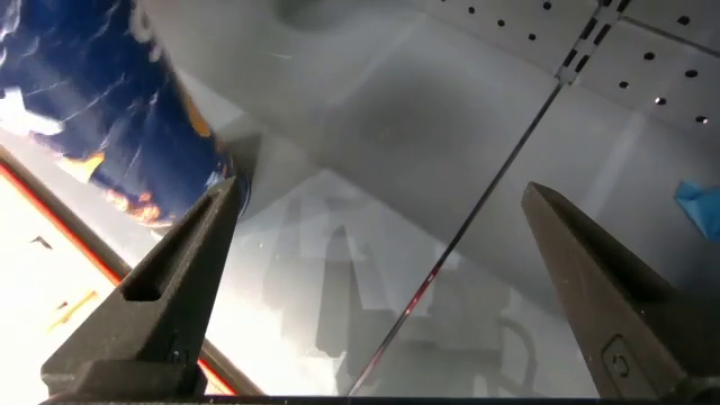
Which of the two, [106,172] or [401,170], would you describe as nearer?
[106,172]

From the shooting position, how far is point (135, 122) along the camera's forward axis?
0.142 meters

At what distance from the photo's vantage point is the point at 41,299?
0.222 metres

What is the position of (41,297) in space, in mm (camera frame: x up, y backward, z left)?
(-59, -223, 193)

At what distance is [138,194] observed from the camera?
17.1 centimetres

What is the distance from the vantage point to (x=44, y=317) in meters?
0.218

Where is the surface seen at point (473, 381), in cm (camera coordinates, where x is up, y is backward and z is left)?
(-10.1, -20.3, -6.5)

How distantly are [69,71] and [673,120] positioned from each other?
351 millimetres

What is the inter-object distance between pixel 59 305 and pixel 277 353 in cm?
13.7

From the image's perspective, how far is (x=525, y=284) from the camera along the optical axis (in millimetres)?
226

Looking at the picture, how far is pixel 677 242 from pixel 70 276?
390 millimetres

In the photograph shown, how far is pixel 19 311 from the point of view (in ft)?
0.721

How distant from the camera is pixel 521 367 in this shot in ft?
0.675

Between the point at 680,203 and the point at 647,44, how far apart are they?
108 mm

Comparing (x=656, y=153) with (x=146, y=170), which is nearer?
(x=146, y=170)

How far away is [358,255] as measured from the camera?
9.25 inches

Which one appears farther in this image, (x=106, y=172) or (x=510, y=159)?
(x=510, y=159)

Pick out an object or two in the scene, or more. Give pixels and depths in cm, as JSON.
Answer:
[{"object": "standing can", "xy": [78, 101], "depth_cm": 12.0}]
